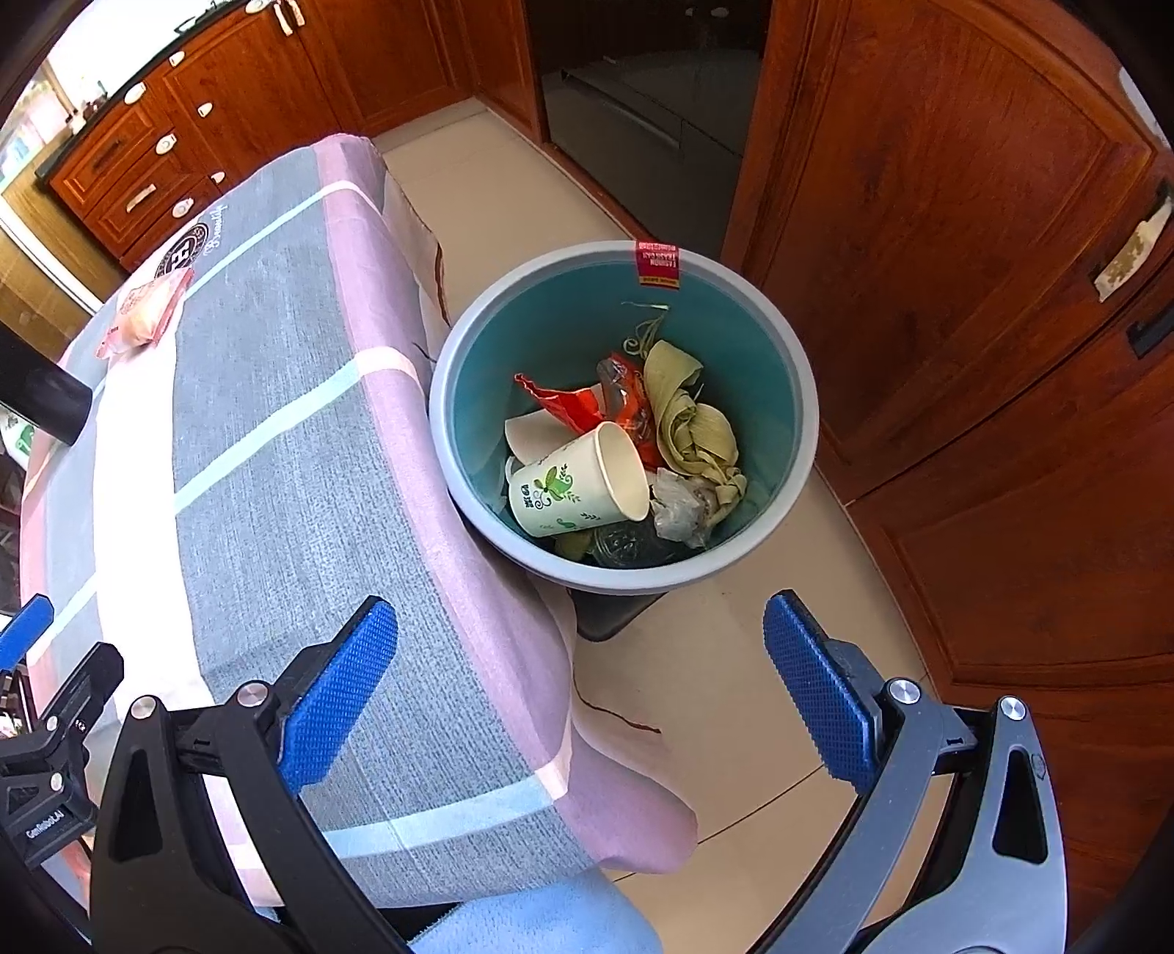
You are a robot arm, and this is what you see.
Q1. How wide is the paper cup, for grasping purposes, in millimetres? Tell me briefly.
A1. Roughly 58 millimetres.

Q2. I'd like to know the distance between the bin at (800, 382) and the paper cup at (580, 481). I need it in millimetres. Tell me briefly.
A2. Estimated: 150 millimetres.

Q3. I need the length of the paper cup. I need it in millimetres. Tell me briefly.
A3. Looks like 97 millimetres.

Q4. From where this photo was taken, how far away is the crumpled red wrapper, in millimetres? Tell me briefly.
A4. About 315 millimetres.

Q5. Along the viewing direction, how far away is the paper cup, in millimetres? Tell me briefly.
A5. Close to 283 millimetres.

